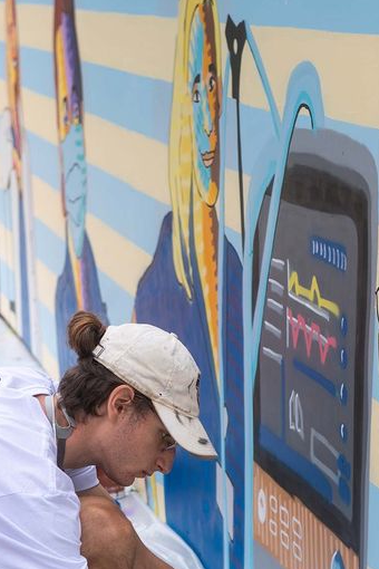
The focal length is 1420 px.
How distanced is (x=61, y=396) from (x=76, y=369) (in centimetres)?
7

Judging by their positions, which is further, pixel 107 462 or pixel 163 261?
pixel 163 261

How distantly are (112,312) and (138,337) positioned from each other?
7.77 ft

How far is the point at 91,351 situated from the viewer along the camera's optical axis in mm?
2943

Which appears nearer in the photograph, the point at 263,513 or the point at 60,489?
the point at 60,489

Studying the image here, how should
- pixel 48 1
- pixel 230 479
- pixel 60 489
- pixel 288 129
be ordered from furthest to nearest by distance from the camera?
1. pixel 48 1
2. pixel 230 479
3. pixel 288 129
4. pixel 60 489

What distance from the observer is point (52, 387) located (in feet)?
10.2

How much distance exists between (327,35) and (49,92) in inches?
128

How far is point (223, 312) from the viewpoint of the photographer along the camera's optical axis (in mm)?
3956

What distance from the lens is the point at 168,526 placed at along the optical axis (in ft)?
15.4

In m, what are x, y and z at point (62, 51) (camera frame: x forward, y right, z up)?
(5.81, -0.51, 0.94)

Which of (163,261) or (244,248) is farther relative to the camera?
(163,261)

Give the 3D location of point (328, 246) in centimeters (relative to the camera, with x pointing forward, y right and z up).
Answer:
(312, 30, 8)

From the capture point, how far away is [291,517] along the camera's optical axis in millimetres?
3456

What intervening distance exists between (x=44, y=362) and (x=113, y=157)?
73.3 inches

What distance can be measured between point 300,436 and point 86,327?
668mm

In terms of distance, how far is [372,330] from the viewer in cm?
291

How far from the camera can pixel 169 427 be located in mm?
2823

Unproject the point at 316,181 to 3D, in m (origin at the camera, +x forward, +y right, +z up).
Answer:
(3.17, 0.28, 0.23)

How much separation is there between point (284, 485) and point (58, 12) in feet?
9.66

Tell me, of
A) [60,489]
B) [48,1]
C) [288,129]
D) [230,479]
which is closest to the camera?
[60,489]

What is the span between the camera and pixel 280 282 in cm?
344

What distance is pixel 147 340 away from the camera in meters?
2.88
